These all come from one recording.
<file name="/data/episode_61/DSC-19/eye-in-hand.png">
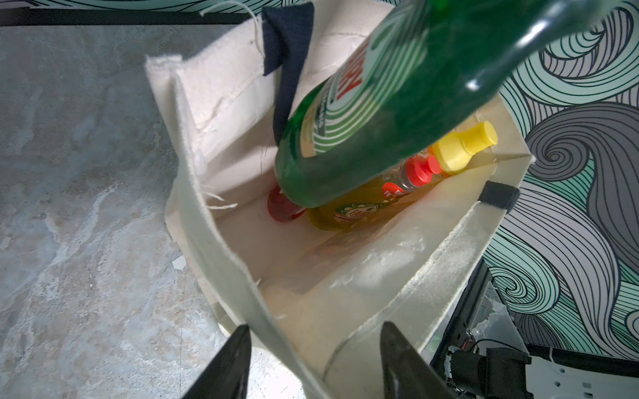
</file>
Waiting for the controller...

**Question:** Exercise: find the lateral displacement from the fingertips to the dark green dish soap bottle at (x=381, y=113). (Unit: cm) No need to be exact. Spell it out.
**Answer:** right: three centimetres

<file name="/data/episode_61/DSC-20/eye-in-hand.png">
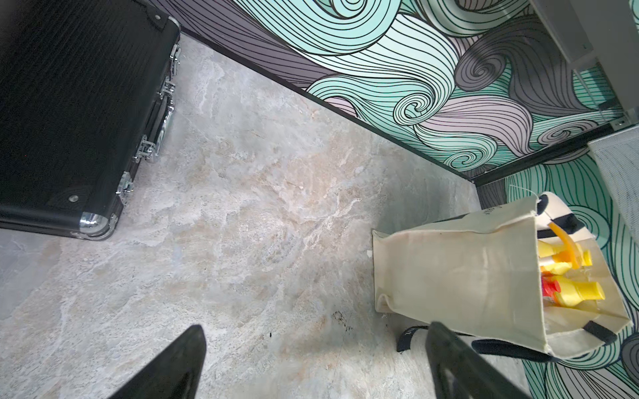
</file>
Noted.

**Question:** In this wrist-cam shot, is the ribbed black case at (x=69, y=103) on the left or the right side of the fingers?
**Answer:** left

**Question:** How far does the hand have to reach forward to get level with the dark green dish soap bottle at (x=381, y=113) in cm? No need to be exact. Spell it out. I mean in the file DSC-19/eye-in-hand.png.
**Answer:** four centimetres

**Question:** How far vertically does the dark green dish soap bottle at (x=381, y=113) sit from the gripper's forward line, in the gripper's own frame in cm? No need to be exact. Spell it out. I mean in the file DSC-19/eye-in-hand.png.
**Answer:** up: eight centimetres

